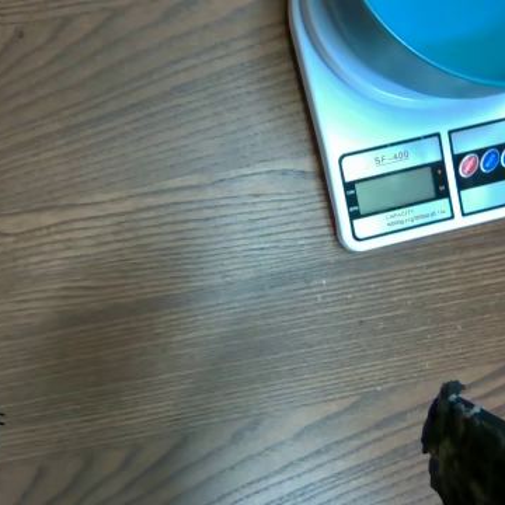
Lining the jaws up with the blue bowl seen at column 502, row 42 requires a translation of 173 millimetres right and 66 millimetres up.
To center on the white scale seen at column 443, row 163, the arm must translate right.
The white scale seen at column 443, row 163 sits 289 millimetres from the camera.
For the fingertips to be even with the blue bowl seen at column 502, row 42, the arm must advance 230 millimetres.
